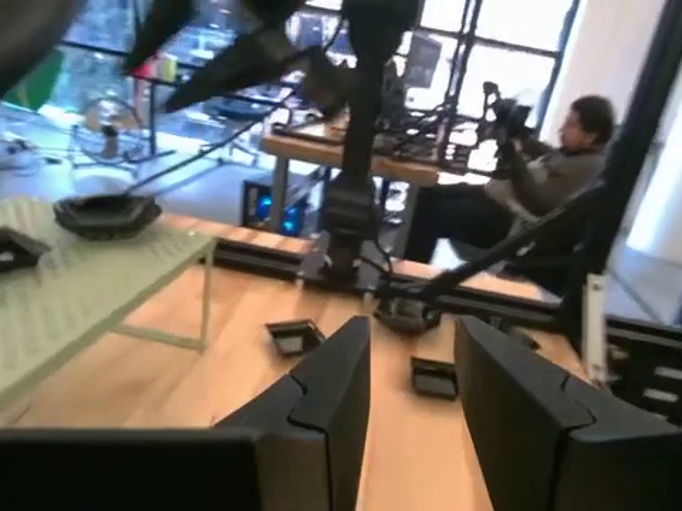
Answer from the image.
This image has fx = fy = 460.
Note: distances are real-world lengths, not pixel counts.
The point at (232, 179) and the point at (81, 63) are 1.79 metres apart.
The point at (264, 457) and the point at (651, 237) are 4.56 metres apart.
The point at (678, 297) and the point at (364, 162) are 3.60 metres apart.
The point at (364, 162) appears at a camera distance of 0.64 metres.
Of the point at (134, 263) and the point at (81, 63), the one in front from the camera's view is the point at (134, 263).
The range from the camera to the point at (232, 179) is 4.35 metres.
